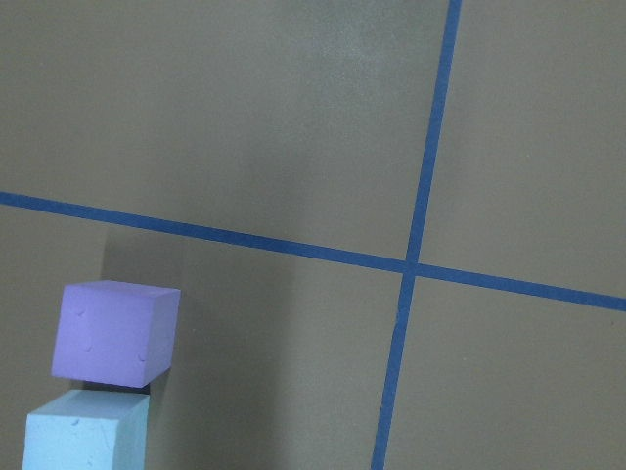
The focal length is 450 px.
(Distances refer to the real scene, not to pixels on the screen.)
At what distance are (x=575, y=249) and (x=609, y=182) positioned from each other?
2.40 inches

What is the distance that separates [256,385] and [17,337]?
0.195 meters

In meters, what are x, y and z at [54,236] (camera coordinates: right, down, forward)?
(-0.208, 0.003, 0.362)

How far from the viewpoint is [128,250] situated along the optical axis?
362 mm

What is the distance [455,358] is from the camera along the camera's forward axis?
35.7 cm

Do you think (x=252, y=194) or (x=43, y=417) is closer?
(x=43, y=417)

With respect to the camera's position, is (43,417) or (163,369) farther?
(163,369)

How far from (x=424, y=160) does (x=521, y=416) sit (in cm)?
21.7

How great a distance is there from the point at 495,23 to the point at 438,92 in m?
0.075

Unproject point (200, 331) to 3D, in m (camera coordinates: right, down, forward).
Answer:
(-0.090, 0.078, 0.358)

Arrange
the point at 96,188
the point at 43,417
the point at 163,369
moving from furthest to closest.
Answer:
1. the point at 96,188
2. the point at 163,369
3. the point at 43,417

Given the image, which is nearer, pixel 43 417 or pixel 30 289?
pixel 43 417

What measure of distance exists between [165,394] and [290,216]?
6.75 inches

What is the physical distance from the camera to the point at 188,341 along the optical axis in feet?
1.175

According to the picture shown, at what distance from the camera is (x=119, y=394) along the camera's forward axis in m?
0.336

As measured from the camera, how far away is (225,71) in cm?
36.8

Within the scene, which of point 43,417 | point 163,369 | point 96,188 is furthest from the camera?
point 96,188

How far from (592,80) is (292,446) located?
0.380 metres

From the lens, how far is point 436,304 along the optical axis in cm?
35.9

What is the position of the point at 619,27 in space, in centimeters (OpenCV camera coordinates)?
(25.1, -16.9, 36.8)

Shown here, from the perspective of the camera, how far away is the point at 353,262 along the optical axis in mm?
360

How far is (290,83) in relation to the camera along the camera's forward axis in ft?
1.204

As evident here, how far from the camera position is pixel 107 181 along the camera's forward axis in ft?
1.195
